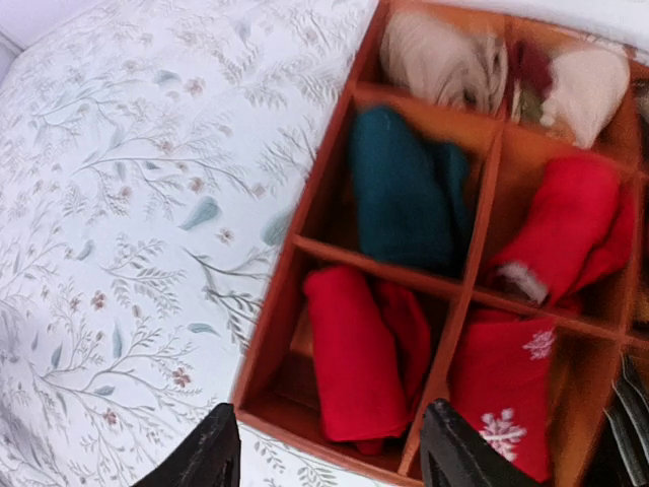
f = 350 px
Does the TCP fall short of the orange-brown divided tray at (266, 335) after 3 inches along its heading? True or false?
false
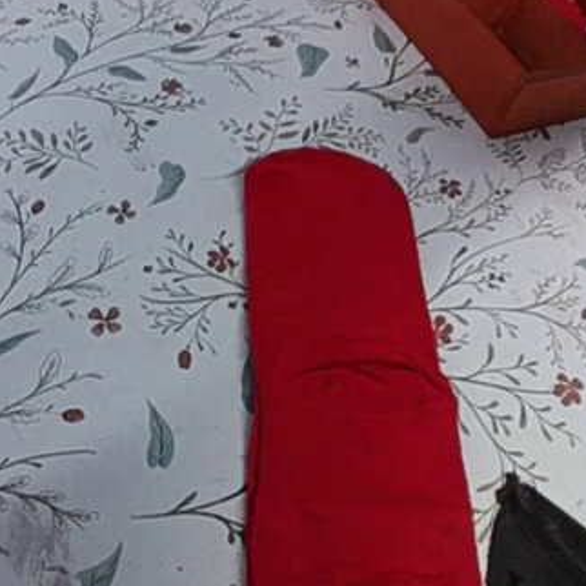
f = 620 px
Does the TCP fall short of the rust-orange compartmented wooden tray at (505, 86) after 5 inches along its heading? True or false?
true
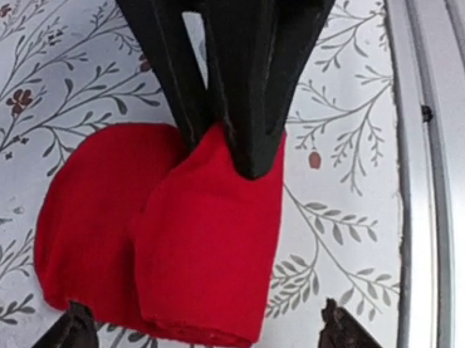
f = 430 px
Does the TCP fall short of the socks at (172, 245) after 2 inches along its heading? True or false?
false
